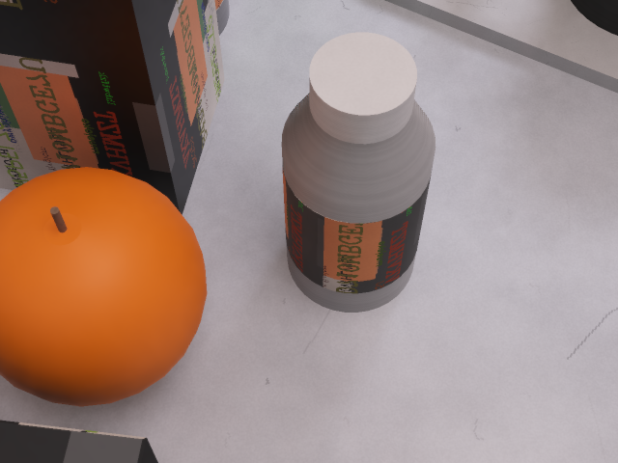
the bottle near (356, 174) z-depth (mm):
272
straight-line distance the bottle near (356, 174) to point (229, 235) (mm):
96
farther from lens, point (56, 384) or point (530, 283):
point (530, 283)
